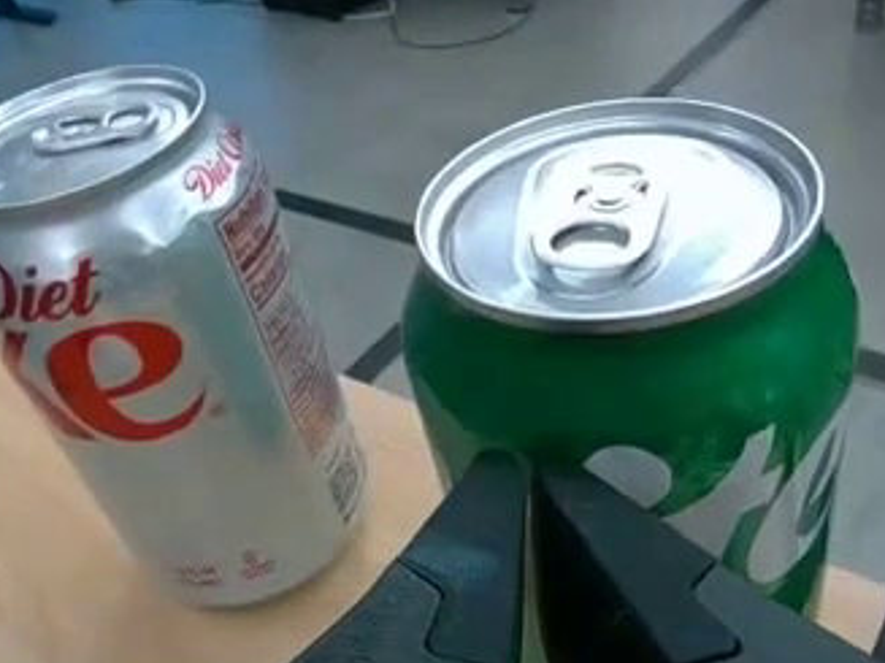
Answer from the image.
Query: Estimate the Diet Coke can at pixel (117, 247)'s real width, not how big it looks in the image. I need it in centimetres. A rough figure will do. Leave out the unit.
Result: 6
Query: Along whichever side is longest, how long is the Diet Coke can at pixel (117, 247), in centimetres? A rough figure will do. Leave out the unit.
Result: 13
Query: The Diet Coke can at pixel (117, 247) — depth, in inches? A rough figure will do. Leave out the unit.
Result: 6
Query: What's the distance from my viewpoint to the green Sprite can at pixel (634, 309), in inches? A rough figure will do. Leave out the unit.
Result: 4
